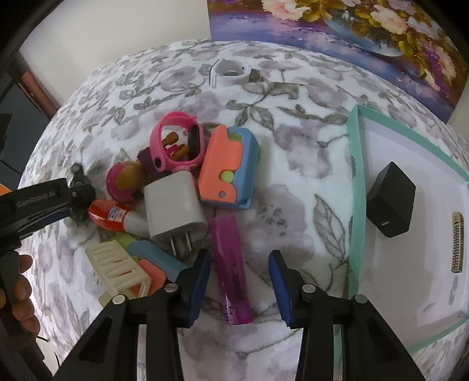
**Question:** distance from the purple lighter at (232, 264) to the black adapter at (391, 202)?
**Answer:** About 12.7 cm.

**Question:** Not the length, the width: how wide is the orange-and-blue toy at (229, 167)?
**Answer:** Somewhere near 4.0 cm.

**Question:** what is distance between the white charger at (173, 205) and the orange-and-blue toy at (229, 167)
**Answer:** Roughly 4.9 cm in a straight line.

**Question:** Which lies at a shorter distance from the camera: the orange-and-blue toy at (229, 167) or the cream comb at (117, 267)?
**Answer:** That's the cream comb.

